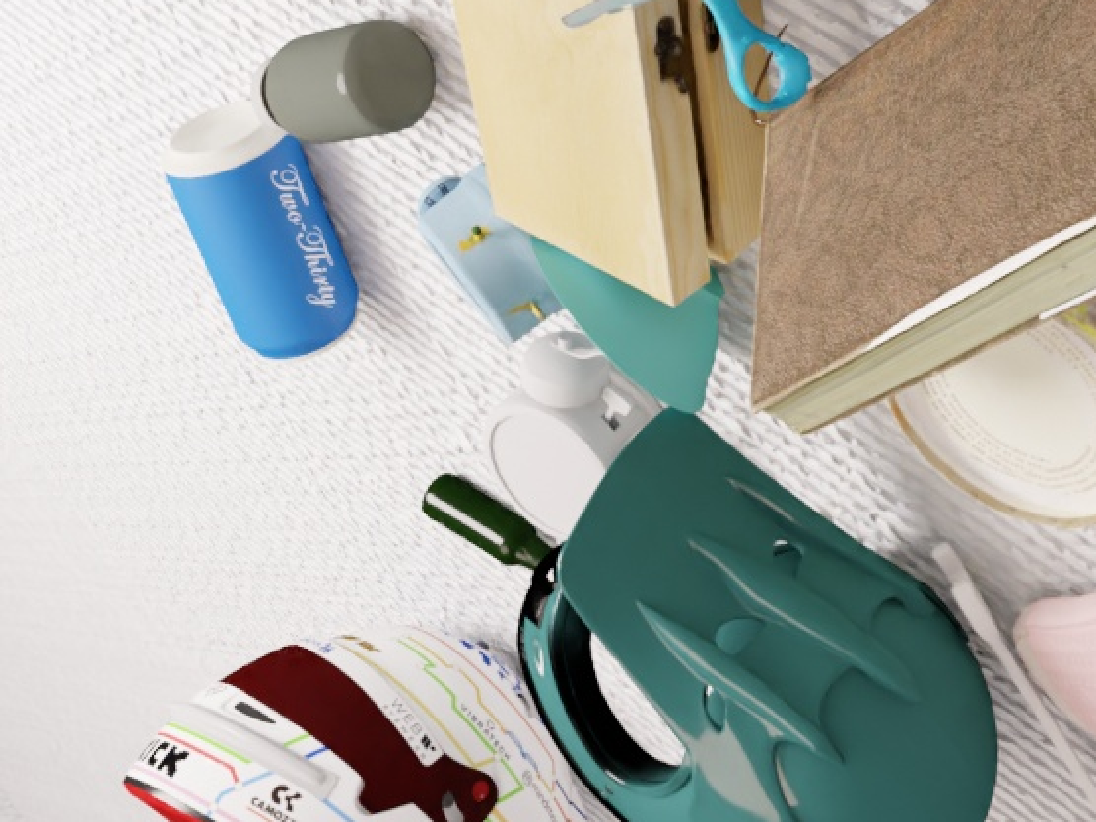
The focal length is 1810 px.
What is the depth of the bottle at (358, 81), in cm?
95.7
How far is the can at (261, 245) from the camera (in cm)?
107.8
